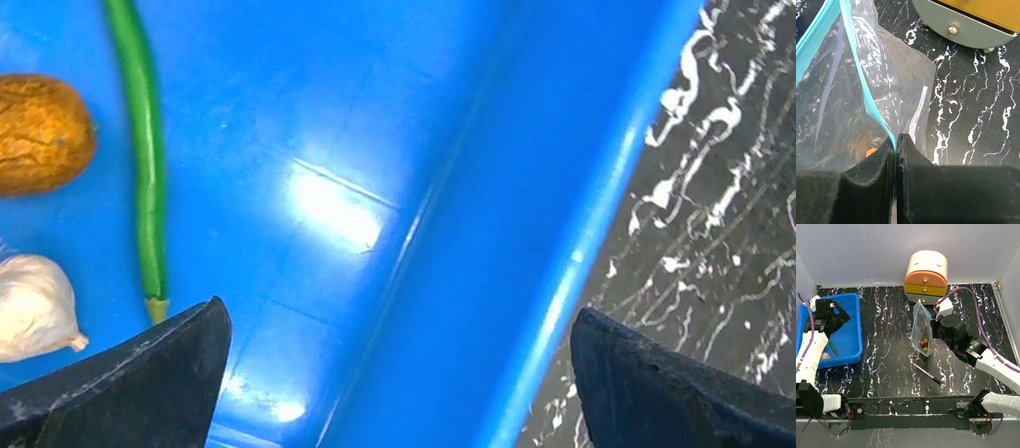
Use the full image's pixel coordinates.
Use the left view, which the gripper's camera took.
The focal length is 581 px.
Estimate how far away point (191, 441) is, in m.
0.125
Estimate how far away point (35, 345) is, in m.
0.255
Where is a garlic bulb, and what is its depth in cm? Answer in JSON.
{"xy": [16, 306], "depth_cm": 24.6}
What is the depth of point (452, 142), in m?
0.338
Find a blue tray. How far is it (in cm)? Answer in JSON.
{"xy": [383, 122], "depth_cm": 32.6}
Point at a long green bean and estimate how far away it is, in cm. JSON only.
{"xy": [142, 122], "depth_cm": 27.9}
